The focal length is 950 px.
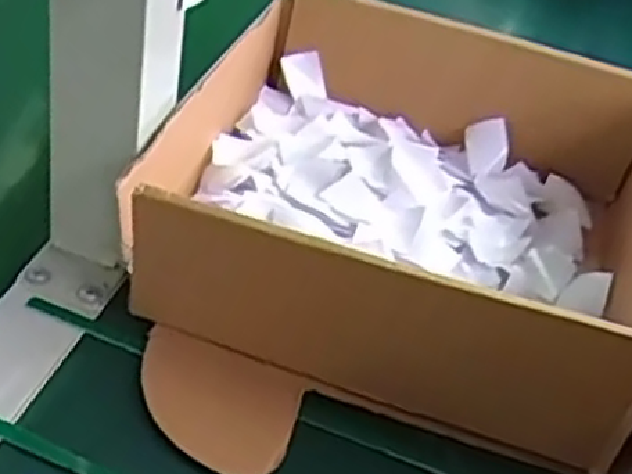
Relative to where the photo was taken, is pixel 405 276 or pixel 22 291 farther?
pixel 22 291

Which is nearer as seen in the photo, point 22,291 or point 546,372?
point 546,372

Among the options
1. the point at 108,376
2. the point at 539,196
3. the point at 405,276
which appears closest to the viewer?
the point at 405,276

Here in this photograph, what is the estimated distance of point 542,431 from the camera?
36.7 cm

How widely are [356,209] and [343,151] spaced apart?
0.041 metres

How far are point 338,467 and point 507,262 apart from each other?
13.5cm

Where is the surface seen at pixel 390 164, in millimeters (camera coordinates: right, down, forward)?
(33, -33, 448)

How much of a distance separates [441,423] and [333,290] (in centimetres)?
7.4

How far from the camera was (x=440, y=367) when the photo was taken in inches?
14.26

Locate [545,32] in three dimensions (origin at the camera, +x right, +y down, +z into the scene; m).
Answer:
(0.202, -0.182, 0.890)

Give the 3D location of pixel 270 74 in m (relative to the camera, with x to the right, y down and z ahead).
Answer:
(-0.025, -0.088, 0.519)

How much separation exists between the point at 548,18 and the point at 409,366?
0.588 meters

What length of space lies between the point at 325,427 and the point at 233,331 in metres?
0.053

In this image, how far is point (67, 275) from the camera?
1.335 feet

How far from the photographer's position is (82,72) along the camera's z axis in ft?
1.201

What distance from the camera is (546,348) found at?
0.342m

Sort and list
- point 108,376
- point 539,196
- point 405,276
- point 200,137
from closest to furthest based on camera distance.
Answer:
point 405,276, point 108,376, point 200,137, point 539,196

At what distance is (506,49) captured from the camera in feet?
1.637

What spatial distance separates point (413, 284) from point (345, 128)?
0.163 m

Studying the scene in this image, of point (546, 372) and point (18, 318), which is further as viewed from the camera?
point (18, 318)

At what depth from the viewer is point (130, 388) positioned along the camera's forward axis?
36.8 centimetres

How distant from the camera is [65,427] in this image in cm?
34.7

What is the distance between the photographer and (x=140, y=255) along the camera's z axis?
36.9cm
